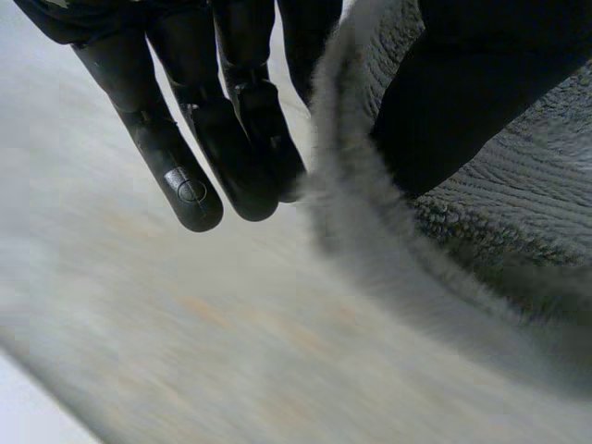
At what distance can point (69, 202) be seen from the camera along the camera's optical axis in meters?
0.601

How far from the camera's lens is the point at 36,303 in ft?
1.853

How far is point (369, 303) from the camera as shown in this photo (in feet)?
1.573

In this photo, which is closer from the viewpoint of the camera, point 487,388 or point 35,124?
point 487,388

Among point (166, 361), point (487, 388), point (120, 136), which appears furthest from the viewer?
point (120, 136)

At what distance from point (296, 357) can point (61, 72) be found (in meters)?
0.670

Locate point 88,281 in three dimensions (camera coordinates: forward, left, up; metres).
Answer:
(0.560, 0.324, -0.088)

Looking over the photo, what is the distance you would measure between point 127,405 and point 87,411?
62 millimetres

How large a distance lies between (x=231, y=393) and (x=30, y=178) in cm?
50.6

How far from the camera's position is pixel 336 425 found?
0.451 m

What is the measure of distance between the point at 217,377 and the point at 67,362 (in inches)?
9.28

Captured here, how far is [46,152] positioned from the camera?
2.084ft

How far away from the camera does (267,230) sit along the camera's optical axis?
53.1 cm

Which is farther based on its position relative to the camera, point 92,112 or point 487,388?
point 92,112

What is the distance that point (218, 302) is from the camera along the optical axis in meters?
0.517

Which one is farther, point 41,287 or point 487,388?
point 41,287

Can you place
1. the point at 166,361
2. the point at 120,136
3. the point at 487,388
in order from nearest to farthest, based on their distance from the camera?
1. the point at 487,388
2. the point at 166,361
3. the point at 120,136

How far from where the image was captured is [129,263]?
0.556 meters

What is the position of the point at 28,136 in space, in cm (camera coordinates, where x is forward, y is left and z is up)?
(64.9, 48.5, 16.0)

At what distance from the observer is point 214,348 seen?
0.502 m

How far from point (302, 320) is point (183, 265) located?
0.641 feet

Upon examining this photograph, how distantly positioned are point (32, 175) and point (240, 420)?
0.539 m

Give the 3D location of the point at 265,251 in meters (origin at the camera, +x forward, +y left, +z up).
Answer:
(0.523, 0.044, -0.037)
